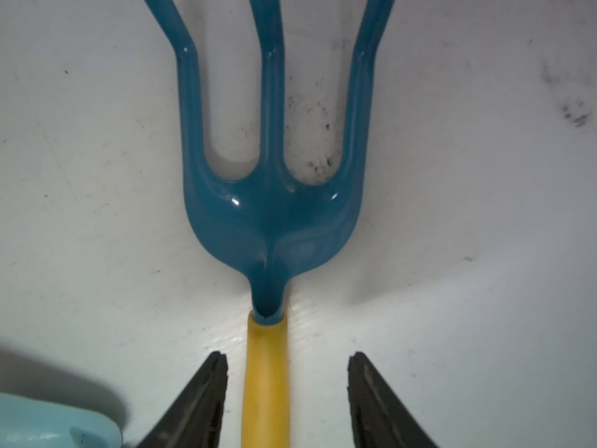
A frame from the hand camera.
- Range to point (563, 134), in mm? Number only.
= 97
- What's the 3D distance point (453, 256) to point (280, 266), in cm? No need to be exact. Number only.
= 7
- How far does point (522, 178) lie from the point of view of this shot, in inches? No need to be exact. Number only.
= 4
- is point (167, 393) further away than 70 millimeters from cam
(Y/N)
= Y
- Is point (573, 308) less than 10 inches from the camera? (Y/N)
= Y
